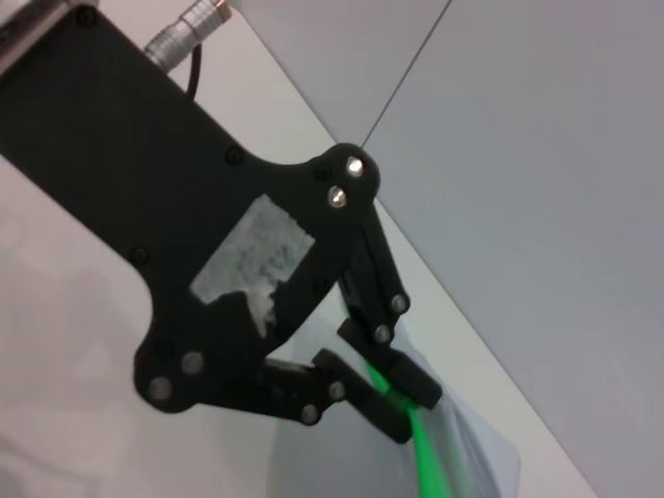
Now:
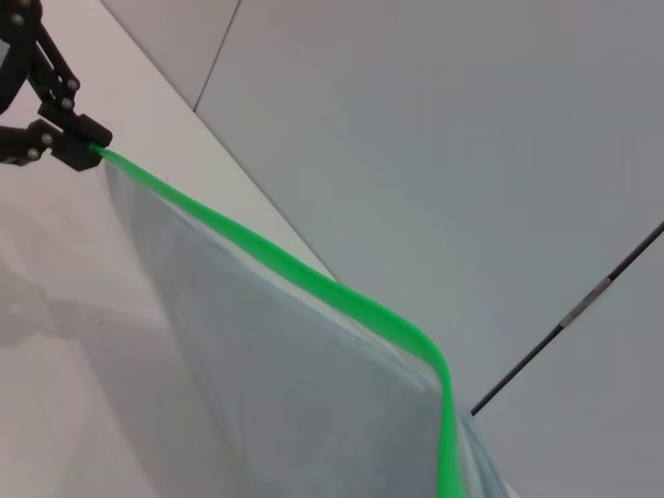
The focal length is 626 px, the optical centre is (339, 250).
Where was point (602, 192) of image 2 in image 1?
out of view
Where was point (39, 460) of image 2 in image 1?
out of view
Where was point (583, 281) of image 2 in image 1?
out of view
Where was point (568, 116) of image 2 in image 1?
out of view
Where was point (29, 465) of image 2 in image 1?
out of view
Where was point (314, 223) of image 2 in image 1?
[472, 290]
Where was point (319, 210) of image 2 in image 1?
[478, 277]
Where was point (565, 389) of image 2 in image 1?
out of view
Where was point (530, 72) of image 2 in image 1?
out of view
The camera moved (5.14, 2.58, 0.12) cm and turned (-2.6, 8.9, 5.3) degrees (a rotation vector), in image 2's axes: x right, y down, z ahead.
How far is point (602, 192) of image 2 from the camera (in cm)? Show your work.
Match in image 1: out of view, so can't triangulate
Estimated depth ≈ 37.9 cm
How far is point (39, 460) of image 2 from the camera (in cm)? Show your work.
Match in image 1: out of view, so can't triangulate
Estimated depth ≈ 30.6 cm
